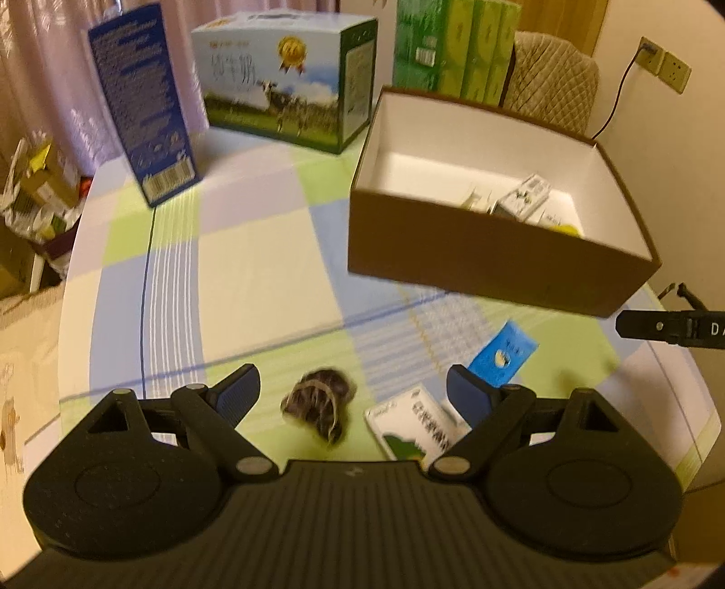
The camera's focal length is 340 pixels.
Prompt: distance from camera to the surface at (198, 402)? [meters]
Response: 0.09m

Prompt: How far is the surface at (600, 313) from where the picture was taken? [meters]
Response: 0.34m

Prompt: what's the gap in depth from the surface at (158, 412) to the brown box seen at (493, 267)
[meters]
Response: 0.23m

